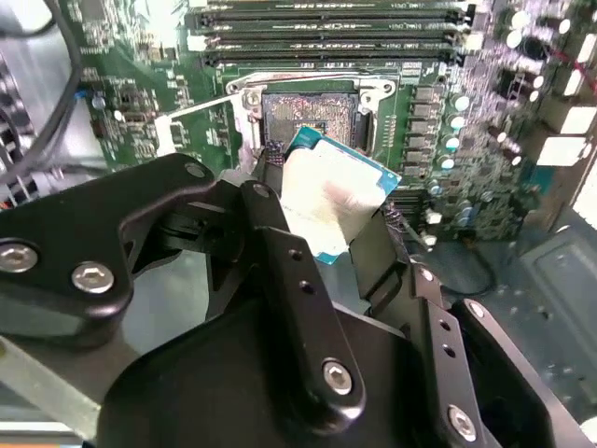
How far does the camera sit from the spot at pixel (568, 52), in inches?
Close to 8.0 inches.
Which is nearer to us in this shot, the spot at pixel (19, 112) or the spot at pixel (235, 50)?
Going with the spot at pixel (235, 50).
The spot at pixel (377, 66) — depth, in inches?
The camera is 8.6 inches from the spot at pixel (377, 66).
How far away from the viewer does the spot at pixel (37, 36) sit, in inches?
8.9 inches, roughly.
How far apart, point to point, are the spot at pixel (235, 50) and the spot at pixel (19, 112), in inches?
Looks like 6.5 inches.
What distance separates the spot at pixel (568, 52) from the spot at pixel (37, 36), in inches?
Best guess: 12.3 inches.
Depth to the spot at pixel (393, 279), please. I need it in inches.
Its depth is about 4.9 inches.
